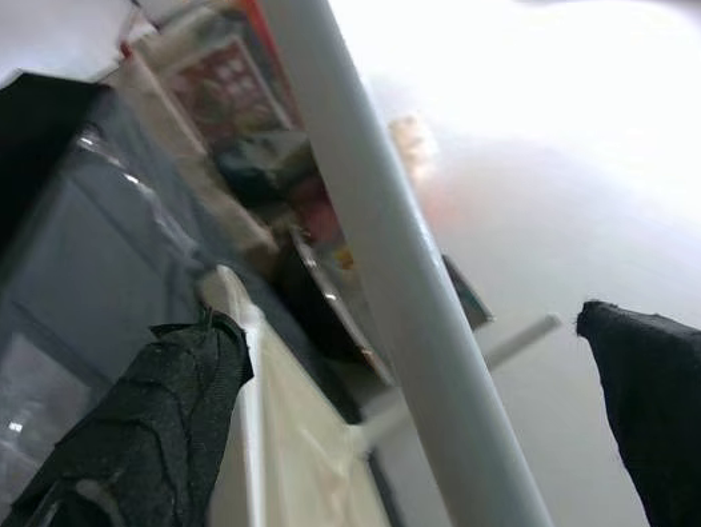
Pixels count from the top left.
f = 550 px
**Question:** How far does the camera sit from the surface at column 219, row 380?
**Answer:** About 9.1 cm.

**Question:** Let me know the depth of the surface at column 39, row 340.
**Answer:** About 36.3 cm.

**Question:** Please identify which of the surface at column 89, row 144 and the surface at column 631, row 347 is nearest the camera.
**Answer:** The surface at column 631, row 347.

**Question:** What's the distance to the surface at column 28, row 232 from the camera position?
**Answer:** About 44.0 cm.

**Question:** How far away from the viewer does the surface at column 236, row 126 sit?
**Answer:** About 121.8 cm.

